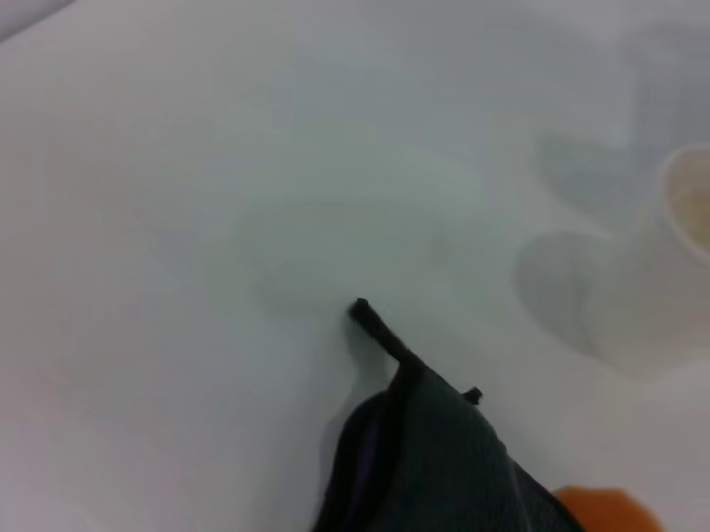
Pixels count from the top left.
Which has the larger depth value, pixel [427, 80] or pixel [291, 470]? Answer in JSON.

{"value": "pixel [427, 80]"}

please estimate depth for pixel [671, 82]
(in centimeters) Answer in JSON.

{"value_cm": 43.4}

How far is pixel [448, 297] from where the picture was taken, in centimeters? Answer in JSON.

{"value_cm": 29.5}

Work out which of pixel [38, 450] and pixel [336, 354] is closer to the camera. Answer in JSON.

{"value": "pixel [38, 450]"}

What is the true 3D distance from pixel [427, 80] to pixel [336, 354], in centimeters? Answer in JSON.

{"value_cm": 18.9}

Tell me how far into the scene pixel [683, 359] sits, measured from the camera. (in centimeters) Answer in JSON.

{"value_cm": 29.0}

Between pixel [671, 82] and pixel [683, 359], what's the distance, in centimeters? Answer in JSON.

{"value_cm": 22.2}

